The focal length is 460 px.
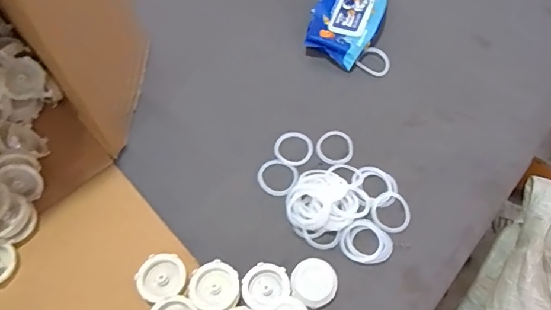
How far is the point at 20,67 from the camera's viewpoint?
67.2 centimetres

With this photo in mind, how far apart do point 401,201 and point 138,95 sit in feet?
1.467

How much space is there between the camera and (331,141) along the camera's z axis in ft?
2.340

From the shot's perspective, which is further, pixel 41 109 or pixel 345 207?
pixel 41 109

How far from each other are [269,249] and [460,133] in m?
0.353

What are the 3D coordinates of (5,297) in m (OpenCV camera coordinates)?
(-0.337, 0.177, 0.605)

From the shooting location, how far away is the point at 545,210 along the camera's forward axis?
726mm

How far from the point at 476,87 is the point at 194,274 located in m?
0.540

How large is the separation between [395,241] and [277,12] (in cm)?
48.3

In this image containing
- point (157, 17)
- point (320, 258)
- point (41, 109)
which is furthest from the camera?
point (157, 17)

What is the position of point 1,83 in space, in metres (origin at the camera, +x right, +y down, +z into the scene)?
(-0.376, -0.099, 0.653)

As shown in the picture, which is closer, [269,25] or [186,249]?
[186,249]

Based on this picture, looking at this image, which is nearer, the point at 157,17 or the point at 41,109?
the point at 41,109

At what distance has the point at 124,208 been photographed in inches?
26.28

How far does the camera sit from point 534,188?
0.747m

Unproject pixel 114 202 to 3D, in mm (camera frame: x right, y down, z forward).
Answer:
(-227, 67, 671)

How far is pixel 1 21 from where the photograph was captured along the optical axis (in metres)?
0.693

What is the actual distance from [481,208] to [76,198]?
22.84 inches

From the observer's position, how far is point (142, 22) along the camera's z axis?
0.792 metres

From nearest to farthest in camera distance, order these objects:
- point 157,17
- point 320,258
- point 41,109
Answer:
point 320,258, point 41,109, point 157,17

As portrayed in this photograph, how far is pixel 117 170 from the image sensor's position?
69.2 cm

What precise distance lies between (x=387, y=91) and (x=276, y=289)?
14.70 inches

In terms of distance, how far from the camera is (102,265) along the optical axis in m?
0.631
